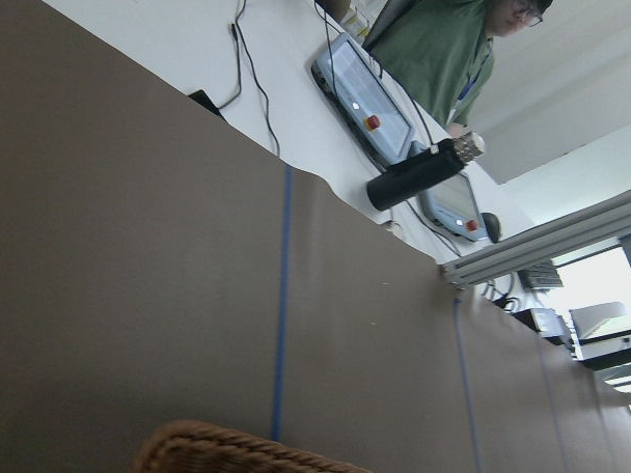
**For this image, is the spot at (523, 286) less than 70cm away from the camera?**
no

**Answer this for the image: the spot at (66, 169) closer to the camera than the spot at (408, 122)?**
yes

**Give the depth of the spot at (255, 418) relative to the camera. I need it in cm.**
roughly 40.5cm

